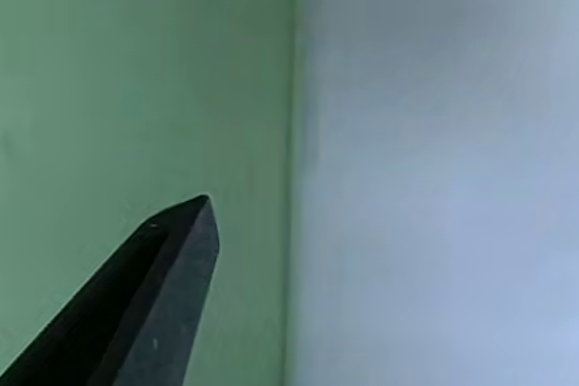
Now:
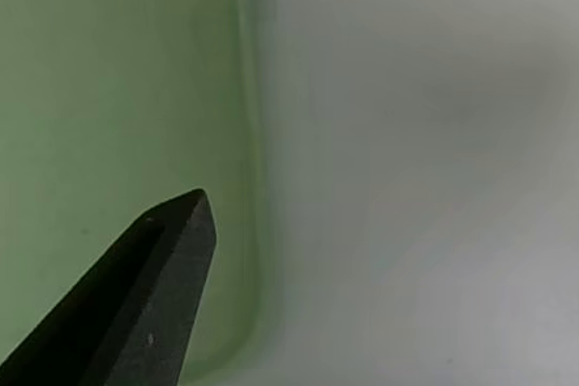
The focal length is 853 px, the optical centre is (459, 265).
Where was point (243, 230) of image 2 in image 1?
[269, 337]
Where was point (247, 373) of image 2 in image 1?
out of view
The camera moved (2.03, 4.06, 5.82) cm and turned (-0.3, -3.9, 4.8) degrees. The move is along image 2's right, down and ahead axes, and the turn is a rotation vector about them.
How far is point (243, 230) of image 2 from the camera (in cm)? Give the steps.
Same point in image 1: (269, 337)
Lens distortion: small
Corrected for the turn = (269, 337) rotated by (0.3, 3.9, -4.8) degrees = (336, 345)
Parallax in y = 345 - 230 = 115 px
Pixels from centre = 345 - 265 = 80 px
Depth = (focal length * move down - pixels from centre * move ahead) / parallax = (853 * 4.06 - 80 * 5.82) / 115 = (3463.18 - 465.6) / 115 = 2997.58 / 115 = 26.1 cm
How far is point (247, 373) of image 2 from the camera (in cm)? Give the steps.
Same point in image 1: out of view, so can't triangulate
Estimated depth ≈ 26.6 cm
